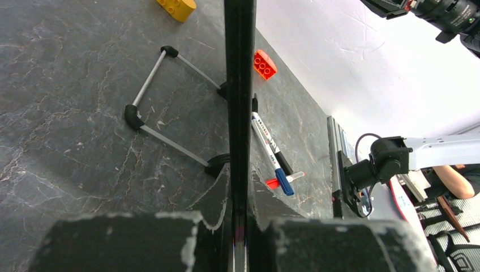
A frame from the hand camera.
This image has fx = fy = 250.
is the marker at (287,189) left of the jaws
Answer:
Nope.
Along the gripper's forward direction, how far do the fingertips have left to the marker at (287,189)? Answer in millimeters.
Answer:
It's 83 mm.
